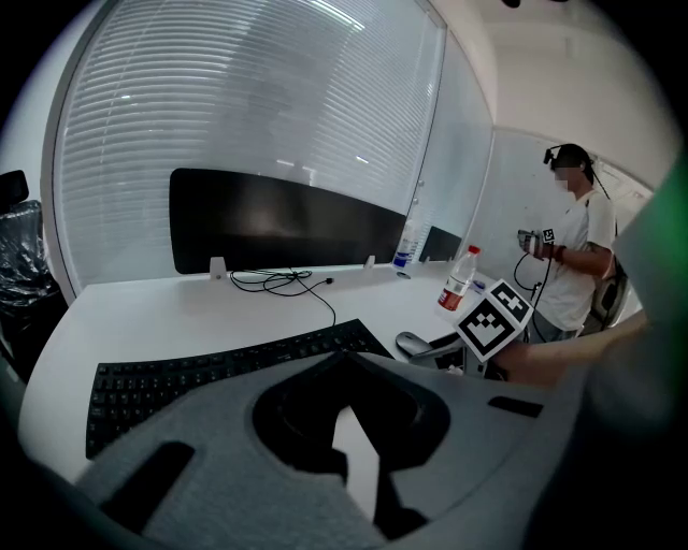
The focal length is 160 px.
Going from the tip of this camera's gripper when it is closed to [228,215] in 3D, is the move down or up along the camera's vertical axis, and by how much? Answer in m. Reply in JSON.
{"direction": "up", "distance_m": 0.187}

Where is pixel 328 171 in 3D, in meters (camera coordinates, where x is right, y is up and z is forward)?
(-0.047, 0.313, 0.438)

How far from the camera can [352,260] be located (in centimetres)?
61.0

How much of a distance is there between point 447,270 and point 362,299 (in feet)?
2.986

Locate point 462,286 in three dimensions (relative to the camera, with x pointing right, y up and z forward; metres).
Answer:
(0.330, -0.031, 0.393)

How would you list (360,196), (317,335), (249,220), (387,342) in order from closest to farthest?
1. (317,335)
2. (387,342)
3. (249,220)
4. (360,196)

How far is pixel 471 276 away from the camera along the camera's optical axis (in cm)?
38.4

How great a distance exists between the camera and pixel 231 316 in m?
0.264

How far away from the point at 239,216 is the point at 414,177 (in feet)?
2.419

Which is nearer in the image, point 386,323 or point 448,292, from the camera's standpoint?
point 386,323

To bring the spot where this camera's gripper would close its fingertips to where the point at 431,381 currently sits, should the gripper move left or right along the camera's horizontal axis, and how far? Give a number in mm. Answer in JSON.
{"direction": "right", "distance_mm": 28}

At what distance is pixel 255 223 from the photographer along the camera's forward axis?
352 millimetres

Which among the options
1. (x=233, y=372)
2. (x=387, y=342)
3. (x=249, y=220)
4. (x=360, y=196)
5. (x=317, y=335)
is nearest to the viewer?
(x=233, y=372)

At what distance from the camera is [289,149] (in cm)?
34.9

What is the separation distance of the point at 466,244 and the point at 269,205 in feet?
6.340

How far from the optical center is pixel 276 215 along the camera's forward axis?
1.227 feet

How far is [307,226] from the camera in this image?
0.439m

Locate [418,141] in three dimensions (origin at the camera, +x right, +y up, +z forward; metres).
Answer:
(0.337, 0.607, 0.572)

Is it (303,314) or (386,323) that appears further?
(386,323)

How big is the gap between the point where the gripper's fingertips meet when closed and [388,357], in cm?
17.9

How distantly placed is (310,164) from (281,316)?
0.404 metres

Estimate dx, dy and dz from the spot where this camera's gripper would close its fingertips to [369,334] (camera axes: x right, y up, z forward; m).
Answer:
(0.039, -0.057, 0.179)

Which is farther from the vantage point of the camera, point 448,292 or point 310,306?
point 448,292

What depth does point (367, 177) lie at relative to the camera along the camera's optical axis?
52.3cm

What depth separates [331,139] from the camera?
1.290ft

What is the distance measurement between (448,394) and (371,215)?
0.579 m

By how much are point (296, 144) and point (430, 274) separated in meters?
0.847
